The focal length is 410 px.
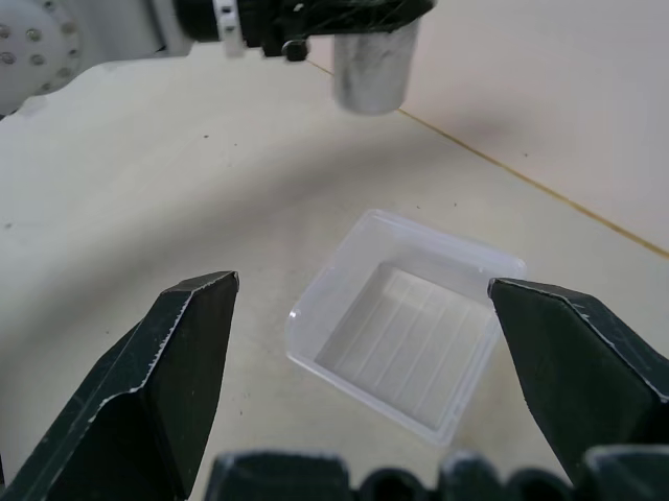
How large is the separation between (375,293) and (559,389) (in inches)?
7.56

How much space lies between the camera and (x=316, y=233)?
0.30 m

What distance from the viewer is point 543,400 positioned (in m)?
0.08

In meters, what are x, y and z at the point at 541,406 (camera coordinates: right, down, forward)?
(0.043, 0.031, 0.081)

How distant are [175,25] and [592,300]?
212 mm

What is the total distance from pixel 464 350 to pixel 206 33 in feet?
0.72

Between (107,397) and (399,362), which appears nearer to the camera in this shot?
(107,397)

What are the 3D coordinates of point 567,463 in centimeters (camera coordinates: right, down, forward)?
(4.3, 3.8, 7.3)

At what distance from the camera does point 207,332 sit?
8.1cm

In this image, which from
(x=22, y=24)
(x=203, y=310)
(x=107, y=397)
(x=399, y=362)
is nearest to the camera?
(x=107, y=397)

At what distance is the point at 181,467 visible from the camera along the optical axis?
0.218 feet

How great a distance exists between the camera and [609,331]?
67mm

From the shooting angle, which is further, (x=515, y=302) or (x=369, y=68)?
(x=369, y=68)

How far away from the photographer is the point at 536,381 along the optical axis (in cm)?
8.3

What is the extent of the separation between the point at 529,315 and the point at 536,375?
0.01 metres

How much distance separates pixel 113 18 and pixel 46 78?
42 mm

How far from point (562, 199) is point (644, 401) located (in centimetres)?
26.4

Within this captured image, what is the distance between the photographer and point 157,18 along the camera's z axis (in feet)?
0.64

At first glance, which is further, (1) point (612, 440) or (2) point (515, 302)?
(2) point (515, 302)

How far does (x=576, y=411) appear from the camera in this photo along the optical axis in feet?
0.23

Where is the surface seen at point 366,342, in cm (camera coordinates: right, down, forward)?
(2.4, 5.5, 24.7)

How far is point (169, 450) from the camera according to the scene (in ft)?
0.21

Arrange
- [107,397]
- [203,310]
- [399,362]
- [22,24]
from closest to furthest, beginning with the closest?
[107,397] → [203,310] → [22,24] → [399,362]
